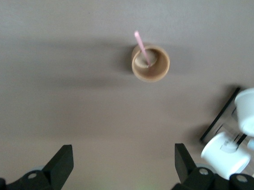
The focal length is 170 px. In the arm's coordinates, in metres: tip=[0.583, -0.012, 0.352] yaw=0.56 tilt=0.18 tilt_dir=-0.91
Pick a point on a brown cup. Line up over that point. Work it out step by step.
Brown cup: pixel (152, 64)
Spot straight below the gripper: (128, 69)
Error right in the picture: about 0.067 m
Error up in the picture: about 0.015 m
Picture right, in the arm's axes = (cos(yaw), sin(yaw)) = (cos(0.56), sin(0.56)) = (0.847, 0.531)
Picture up, in the arm's axes = (-sin(yaw), cos(yaw)) = (-0.531, 0.847)
Move = error right * picture right + error up * picture up = 0.067 * (0.847, 0.531) + 0.015 * (-0.531, 0.847) = (0.049, 0.048) m
Goal = tip + move = (0.583, -0.012) + (0.049, 0.048) = (0.632, 0.036) m
Length of the move = sqrt(0.049^2 + 0.048^2) = 0.069 m
Already lined up (within 0.02 m)? 0.069 >= 0.02, so no
